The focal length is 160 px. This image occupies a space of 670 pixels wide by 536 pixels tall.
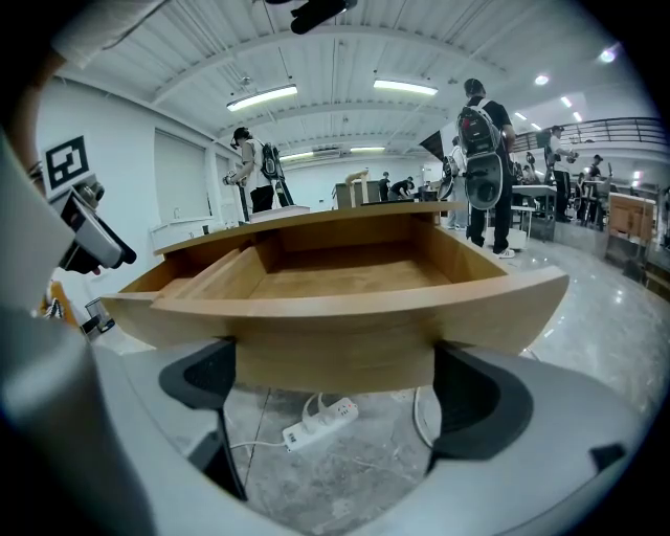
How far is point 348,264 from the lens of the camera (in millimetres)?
301

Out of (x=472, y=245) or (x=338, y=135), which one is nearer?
(x=472, y=245)

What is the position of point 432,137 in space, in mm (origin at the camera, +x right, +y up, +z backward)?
(3175, 4052, -3734)

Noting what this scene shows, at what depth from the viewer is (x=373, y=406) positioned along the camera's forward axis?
0.313m

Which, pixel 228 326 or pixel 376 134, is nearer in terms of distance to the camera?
pixel 228 326

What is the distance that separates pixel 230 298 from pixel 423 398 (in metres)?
0.488

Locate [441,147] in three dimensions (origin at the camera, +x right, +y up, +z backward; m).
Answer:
(3.425, 3.733, -3.747)

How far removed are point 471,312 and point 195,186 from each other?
408.5cm

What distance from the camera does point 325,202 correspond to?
5415 millimetres

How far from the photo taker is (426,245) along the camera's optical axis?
27.6cm

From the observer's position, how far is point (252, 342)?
93 millimetres

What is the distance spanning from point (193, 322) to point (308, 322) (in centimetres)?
10.1

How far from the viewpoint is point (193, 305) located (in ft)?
0.314

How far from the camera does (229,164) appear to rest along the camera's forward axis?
140.02 inches

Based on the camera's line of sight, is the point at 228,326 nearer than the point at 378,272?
Yes

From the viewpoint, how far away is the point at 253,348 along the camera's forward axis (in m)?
0.096

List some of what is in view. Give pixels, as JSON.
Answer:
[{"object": "power strip", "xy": [319, 420]}]

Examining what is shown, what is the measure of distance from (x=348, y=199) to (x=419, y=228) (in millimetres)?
1421
